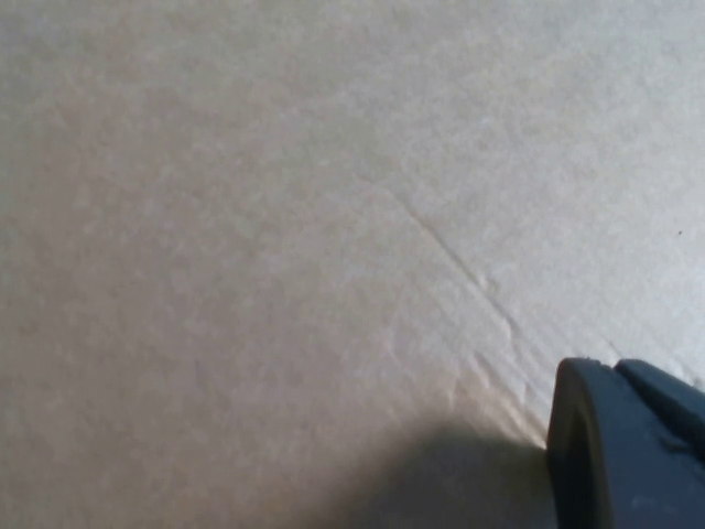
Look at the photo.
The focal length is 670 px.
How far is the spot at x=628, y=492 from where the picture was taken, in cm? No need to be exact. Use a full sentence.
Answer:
Along the camera's viewing axis, the spot at x=628, y=492 is 8 centimetres out.
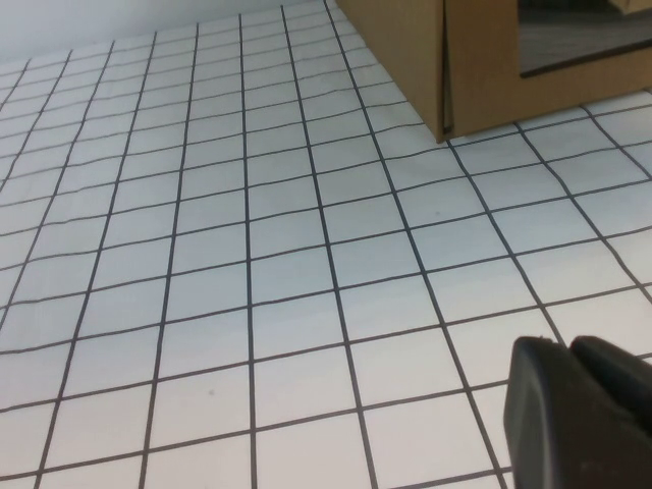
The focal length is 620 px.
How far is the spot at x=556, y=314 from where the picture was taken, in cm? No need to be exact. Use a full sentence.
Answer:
Along the camera's viewing axis, the spot at x=556, y=314 is 30 centimetres out.
